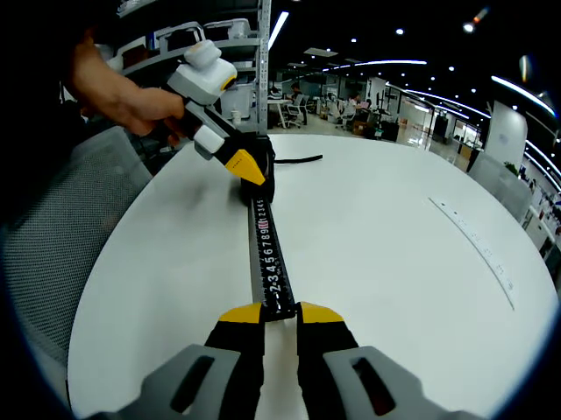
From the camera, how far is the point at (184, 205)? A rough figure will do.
Approximately 10 in.
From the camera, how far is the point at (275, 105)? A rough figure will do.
Approximately 146 in.
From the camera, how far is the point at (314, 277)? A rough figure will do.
Approximately 6 in.
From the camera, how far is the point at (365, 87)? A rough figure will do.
Approximately 180 in.
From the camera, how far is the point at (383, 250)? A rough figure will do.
Approximately 7 in.
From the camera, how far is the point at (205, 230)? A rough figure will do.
Approximately 8 in.
